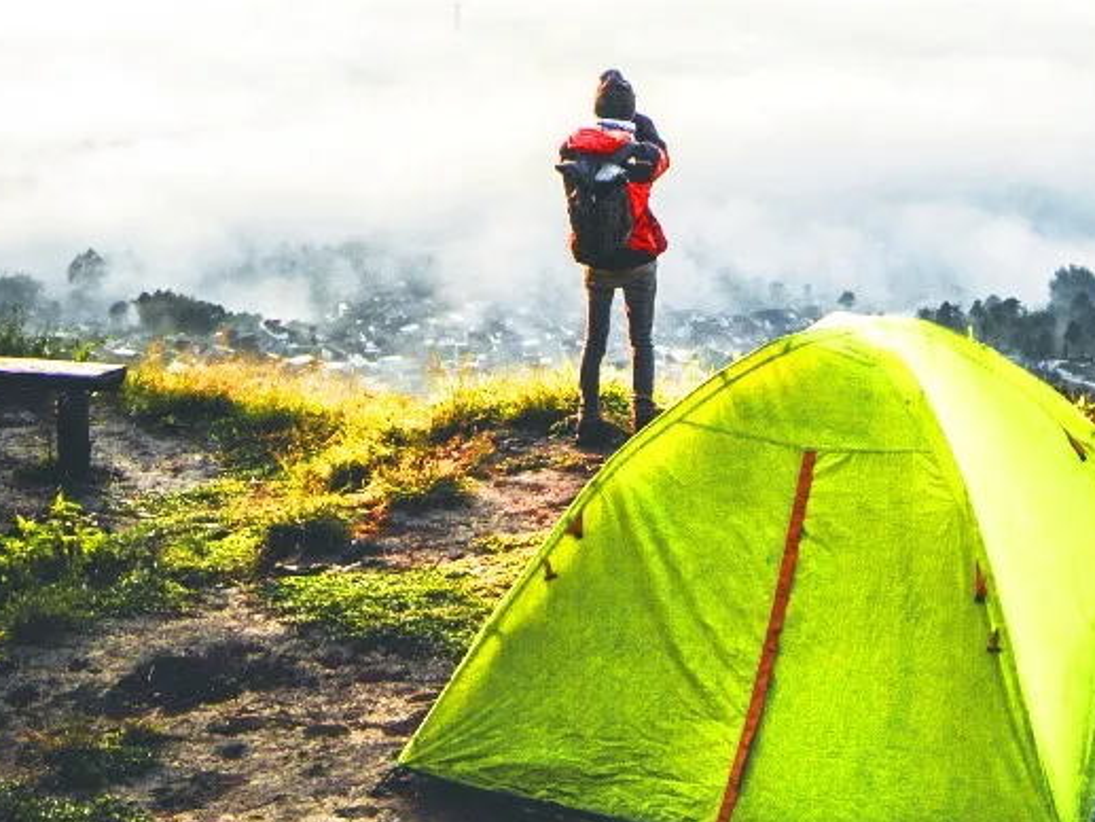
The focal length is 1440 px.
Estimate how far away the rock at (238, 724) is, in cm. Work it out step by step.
Endpoints: (210, 731), (263, 719)
Physical size ≈ 26.6 cm
Size in the image = √((263 - 210)² + (731 - 719)²) = 54 px
Depth = focal length × physical size / size in the image = 1440 × 26.6 / 54 = 709.3 cm
